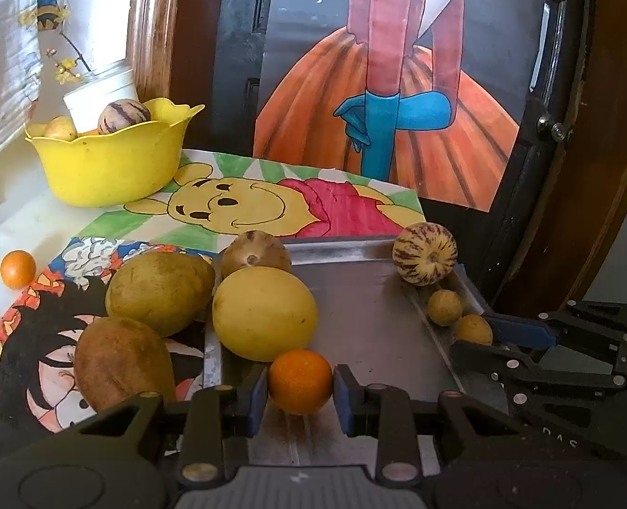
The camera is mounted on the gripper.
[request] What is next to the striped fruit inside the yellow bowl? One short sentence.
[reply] A white container is next to the striped fruit in the bowl.
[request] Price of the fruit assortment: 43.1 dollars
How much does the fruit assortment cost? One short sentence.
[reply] The fruit assortment costs 43.1 dollars.
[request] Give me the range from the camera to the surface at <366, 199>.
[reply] 17.5 in
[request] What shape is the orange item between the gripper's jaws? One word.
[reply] Round
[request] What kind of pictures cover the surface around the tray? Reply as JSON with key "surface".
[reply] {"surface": "cartoon pictures"}
